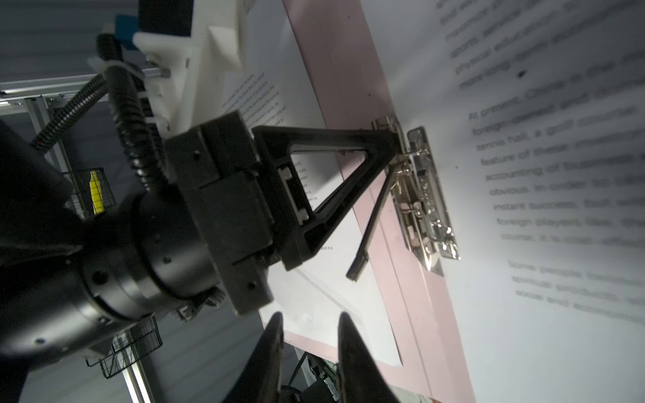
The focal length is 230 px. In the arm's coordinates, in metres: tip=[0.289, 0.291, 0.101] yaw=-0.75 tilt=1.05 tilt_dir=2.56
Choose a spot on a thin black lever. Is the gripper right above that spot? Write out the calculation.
Thin black lever: pixel (375, 223)
Spot straight below the gripper: (438, 244)
Offset right in the picture ≈ -0.029 m
Offset up in the picture ≈ 0.003 m
Picture right, in the arm's axes = (cos(yaw), sin(yaw)) = (cos(-0.75), sin(-0.75)) = (0.732, -0.682)
Picture up, in the arm's axes = (-sin(yaw), cos(yaw)) = (0.682, 0.732)
Move = offset right × picture right + offset up × picture up = -0.029 × (0.732, -0.682) + 0.003 × (0.682, 0.732) = (-0.019, 0.022) m
New position = tip + move = (0.289, 0.291) + (-0.019, 0.022) = (0.270, 0.313) m
Length of the move = √((-0.019)² + 0.022²) = 0.029 m
Lined up (within 0.02 m)? 0.029 ≥ 0.02, so no
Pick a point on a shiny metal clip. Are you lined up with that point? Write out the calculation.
Shiny metal clip: pixel (424, 195)
Spot straight below the gripper: (438, 244)
Offset right in the picture ≈ -0.016 m
Offset up in the picture ≈ 0.023 m
Picture right, in the arm's axes = (cos(yaw), sin(yaw)) = (cos(-0.75), sin(-0.75)) = (0.732, -0.682)
Picture up, in the arm's axes = (-sin(yaw), cos(yaw)) = (0.682, 0.732)
Move = offset right × picture right + offset up × picture up = -0.016 × (0.732, -0.682) + 0.023 × (0.682, 0.732) = (0.004, 0.028) m
New position = tip + move = (0.289, 0.291) + (0.004, 0.028) = (0.293, 0.319) m
Length of the move = √(0.004² + 0.028²) = 0.028 m
Lined up (within 0.02 m)? 0.028 ≥ 0.02, so no
